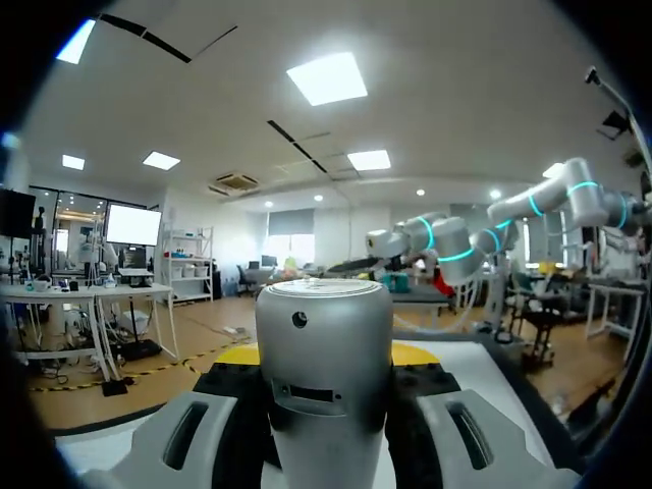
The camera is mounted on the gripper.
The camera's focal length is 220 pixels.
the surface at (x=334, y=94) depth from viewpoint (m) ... 1.647
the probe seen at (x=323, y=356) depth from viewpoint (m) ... 0.063
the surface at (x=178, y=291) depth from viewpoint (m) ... 3.752
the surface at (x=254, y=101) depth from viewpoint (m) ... 1.745
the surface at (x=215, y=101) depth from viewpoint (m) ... 1.616
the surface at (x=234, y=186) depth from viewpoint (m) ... 4.251
